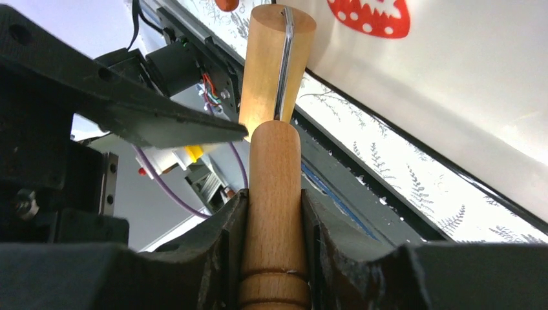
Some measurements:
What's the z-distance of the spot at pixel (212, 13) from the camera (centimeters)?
The depth is 30.4 centimeters.

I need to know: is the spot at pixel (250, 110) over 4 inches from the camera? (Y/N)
Y

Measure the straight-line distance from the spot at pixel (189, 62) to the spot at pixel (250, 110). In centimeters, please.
approx 22.6 centimeters

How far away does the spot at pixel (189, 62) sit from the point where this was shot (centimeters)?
Roughly 37.4 centimeters.

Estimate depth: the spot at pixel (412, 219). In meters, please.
The spot at pixel (412, 219) sits about 0.229 meters away.

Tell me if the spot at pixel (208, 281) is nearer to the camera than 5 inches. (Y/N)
Y

